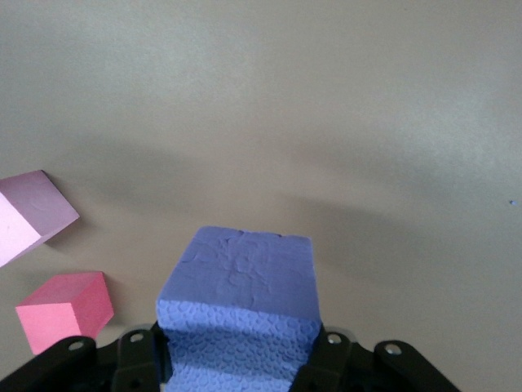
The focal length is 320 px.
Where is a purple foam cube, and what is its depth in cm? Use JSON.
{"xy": [238, 302], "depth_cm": 11.8}
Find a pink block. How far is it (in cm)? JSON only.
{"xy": [71, 305], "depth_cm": 31.0}
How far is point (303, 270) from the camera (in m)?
0.139
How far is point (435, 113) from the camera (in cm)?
29.9
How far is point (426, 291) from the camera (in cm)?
35.4
